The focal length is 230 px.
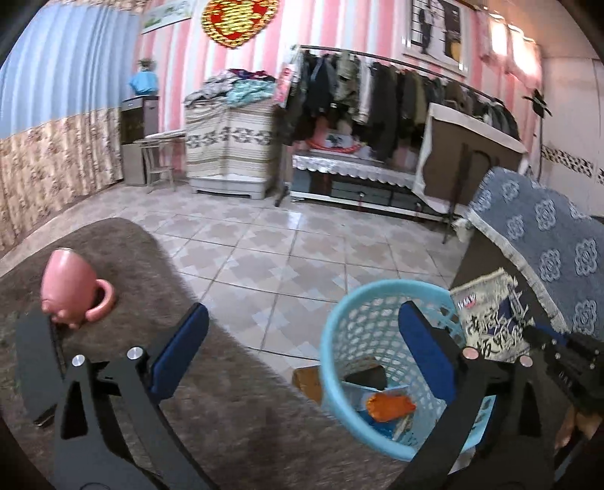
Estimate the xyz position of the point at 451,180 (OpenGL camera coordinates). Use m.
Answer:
(1.123, 0.445, -1.446)

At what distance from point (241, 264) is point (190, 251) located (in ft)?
1.032

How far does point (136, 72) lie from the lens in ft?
5.436

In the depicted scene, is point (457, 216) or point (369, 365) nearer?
point (369, 365)

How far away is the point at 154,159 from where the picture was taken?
2024 mm

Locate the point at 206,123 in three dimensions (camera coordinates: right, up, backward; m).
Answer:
(-0.766, 0.942, -1.604)

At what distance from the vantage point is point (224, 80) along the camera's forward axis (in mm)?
1537

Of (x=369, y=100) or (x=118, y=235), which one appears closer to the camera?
(x=118, y=235)

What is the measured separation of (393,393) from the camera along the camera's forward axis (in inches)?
12.39

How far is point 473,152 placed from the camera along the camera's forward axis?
1315mm

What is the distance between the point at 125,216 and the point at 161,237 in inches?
22.45

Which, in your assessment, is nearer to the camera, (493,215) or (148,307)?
(148,307)

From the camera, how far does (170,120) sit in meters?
2.038

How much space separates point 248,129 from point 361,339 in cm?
171.0

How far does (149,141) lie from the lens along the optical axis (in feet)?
6.161

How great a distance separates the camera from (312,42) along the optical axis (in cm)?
157.3

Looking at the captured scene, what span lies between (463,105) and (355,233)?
4.396 feet

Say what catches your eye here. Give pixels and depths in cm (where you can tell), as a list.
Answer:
- pink mug [72, 290]
- orange wrapper [391, 407]: 28.9 cm
